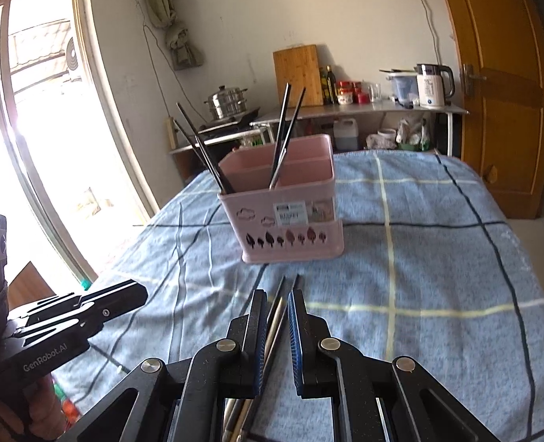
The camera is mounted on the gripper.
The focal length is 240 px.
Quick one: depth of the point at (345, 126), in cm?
144.3 cm
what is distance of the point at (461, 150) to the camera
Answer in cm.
106.3 cm
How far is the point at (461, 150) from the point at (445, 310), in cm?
136.7 cm
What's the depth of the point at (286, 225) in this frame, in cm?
30.6 cm
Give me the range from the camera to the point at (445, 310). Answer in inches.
7.7 in
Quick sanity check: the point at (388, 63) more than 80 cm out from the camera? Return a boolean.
True
